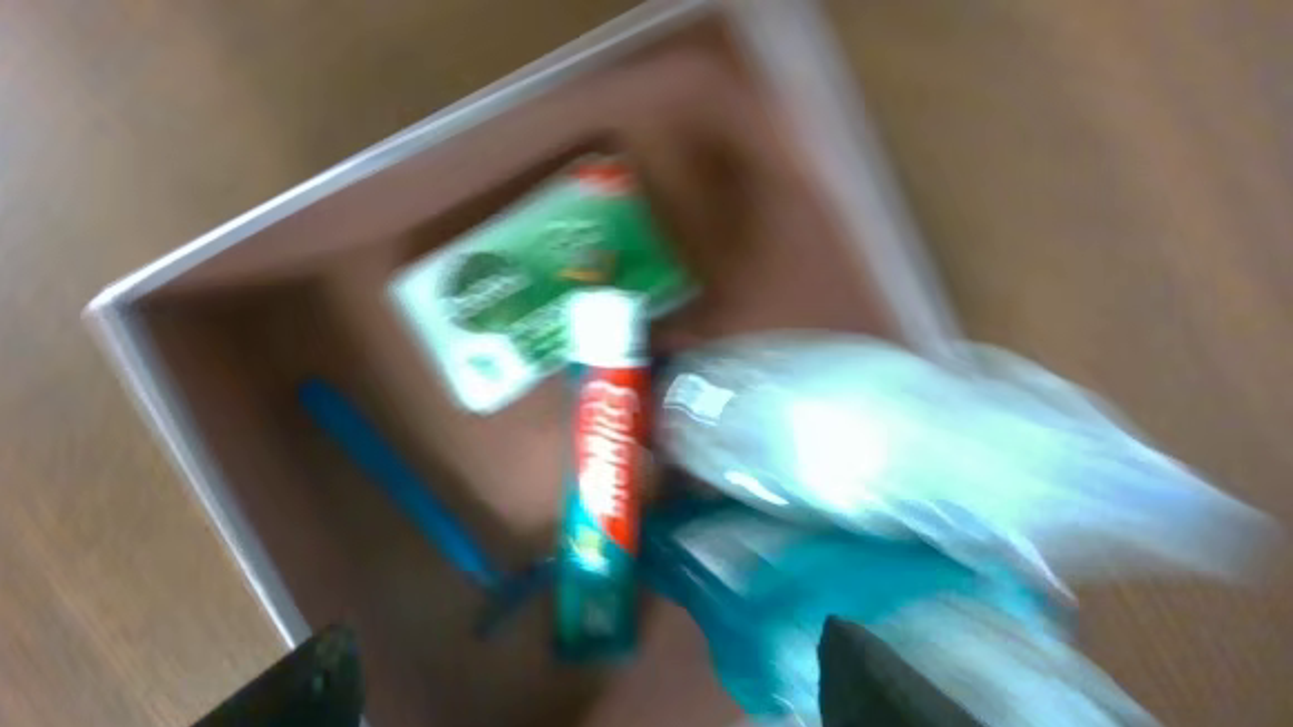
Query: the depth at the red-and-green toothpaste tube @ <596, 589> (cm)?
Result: 26.5 cm.
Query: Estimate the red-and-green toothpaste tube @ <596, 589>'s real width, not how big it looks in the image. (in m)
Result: Around 0.025 m, I'd say.
